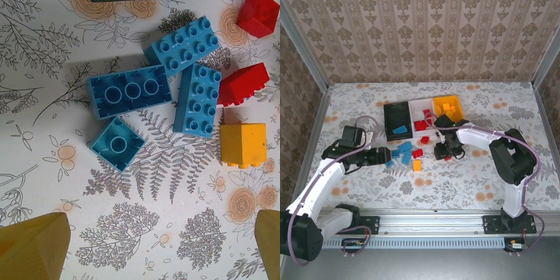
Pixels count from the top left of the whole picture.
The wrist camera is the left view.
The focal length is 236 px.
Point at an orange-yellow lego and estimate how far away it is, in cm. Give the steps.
Pixel: (243, 145)
Endpoints: (220, 145), (266, 145)
Size in the image = 266 − 220 = 46 px
Real size ≈ 4.4 cm
Distance from the camera = focal length × real size / size in the image = 236 × 4.4 / 46 = 22.6 cm
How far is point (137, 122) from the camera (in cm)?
20.9
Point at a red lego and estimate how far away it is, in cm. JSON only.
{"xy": [244, 84], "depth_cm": 21.8}
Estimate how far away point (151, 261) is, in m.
0.219
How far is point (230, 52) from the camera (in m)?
0.249
